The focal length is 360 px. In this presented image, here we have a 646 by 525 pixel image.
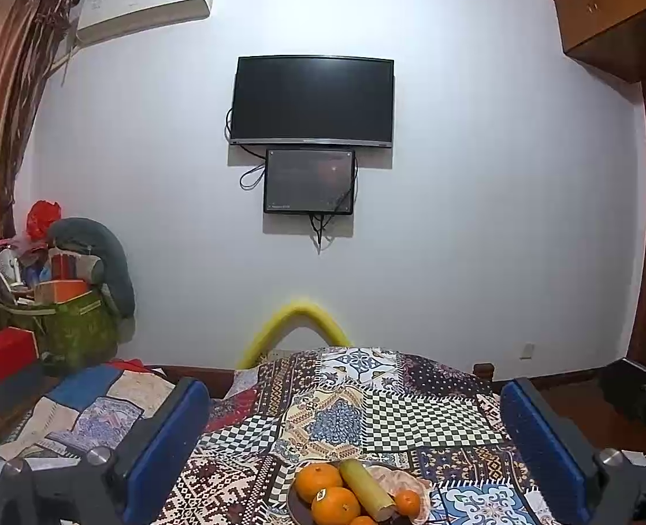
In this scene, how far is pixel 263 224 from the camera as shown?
64.44 inches

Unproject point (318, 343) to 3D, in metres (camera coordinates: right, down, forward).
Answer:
(-0.024, 0.396, 1.705)

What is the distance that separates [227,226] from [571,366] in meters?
2.176

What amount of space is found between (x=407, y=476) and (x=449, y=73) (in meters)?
1.752

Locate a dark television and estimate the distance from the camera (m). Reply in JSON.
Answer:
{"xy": [312, 101], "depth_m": 1.488}

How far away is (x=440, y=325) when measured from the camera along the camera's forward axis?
1.709m

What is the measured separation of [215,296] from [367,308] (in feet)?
2.427

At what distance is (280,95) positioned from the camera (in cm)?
148.3

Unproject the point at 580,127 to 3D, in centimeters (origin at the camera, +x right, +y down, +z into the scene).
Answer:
(145.5, -81.3, 154.5)

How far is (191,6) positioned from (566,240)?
238.0 centimetres

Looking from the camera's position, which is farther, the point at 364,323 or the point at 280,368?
the point at 364,323

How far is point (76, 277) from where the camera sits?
1.424 meters

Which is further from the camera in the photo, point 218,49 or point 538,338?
point 538,338

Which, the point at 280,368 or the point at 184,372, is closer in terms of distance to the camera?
the point at 280,368

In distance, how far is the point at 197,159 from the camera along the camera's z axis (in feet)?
5.223

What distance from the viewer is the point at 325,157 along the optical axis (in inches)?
59.85

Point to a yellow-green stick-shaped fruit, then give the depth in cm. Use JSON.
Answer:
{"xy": [366, 488], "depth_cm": 37.3}

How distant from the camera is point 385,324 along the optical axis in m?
1.705

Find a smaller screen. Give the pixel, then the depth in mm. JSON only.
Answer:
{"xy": [309, 182], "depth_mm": 1536}

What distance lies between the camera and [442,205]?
5.317 ft

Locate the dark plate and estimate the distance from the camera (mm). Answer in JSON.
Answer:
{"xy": [305, 520], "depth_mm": 373}
